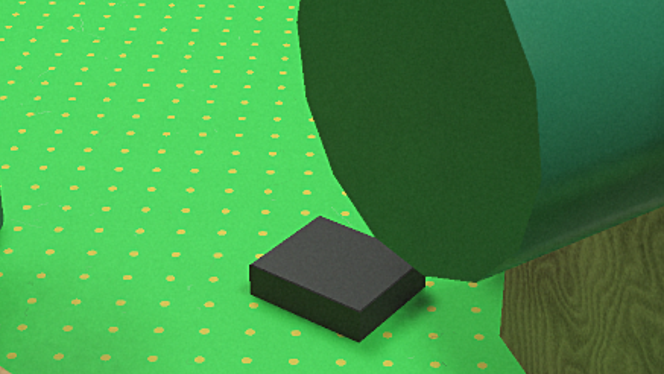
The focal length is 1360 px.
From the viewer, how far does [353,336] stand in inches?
31.67

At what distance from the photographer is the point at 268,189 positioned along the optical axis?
957 millimetres

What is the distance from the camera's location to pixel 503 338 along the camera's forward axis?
2.644ft

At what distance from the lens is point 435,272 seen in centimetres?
37.1

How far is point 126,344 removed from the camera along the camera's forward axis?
802 millimetres

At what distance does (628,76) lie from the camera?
32.8 cm

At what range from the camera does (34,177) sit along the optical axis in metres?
0.968

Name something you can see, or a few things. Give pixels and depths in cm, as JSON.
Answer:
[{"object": "box", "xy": [335, 278], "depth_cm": 82.1}]
